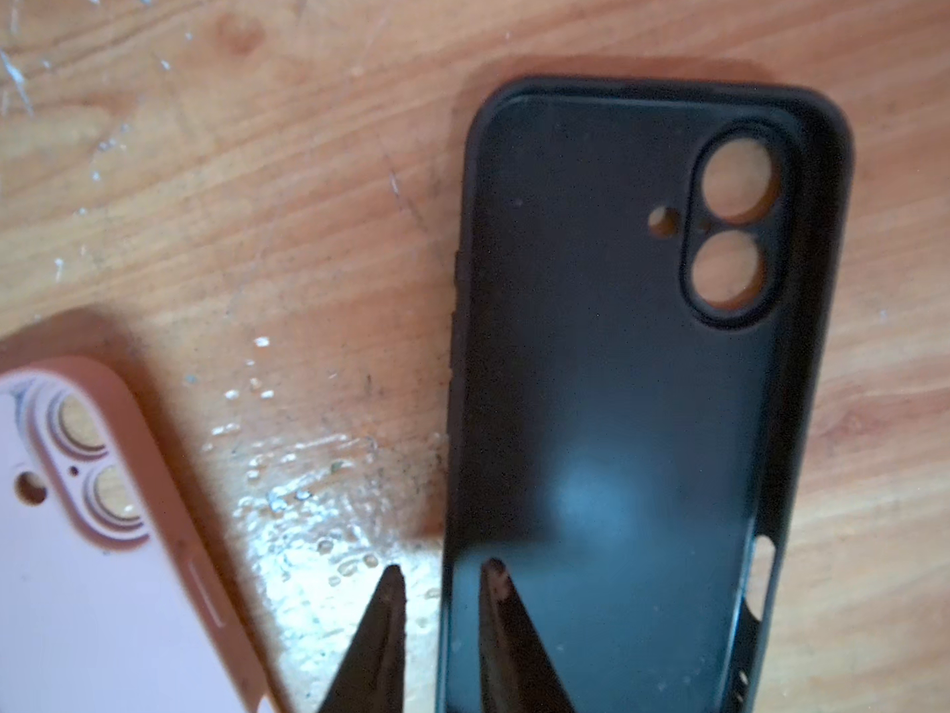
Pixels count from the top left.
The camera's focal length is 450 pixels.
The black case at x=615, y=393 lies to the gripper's right.
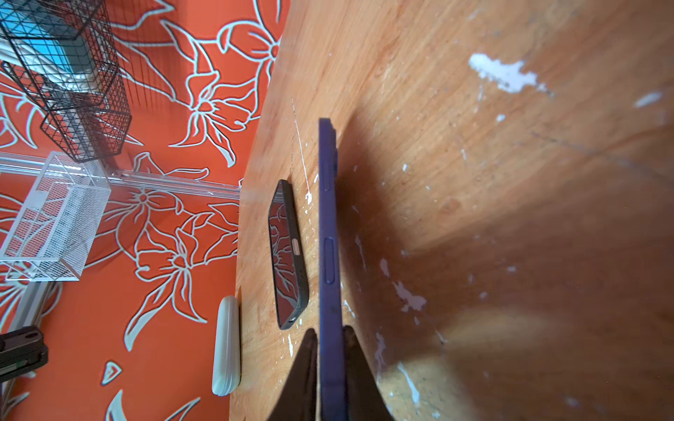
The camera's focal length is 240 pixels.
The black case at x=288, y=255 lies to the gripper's left.
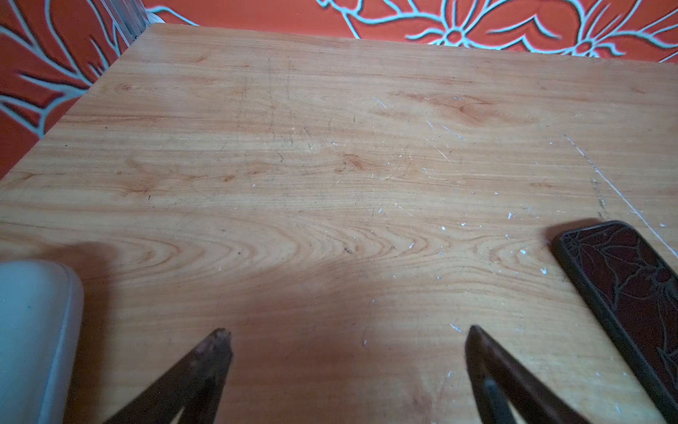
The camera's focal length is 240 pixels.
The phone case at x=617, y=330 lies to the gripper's right.
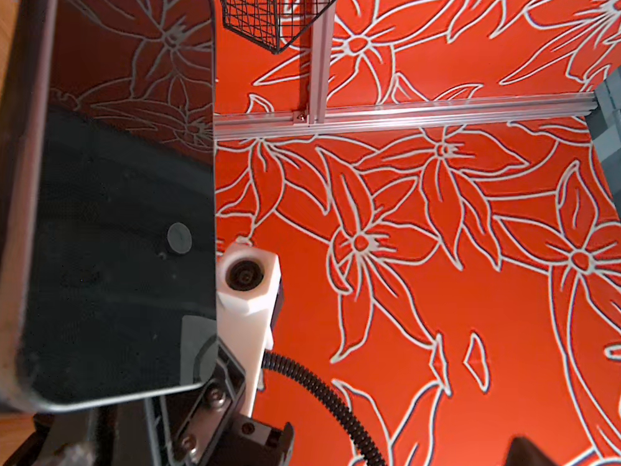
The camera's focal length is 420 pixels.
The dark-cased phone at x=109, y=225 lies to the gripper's left.
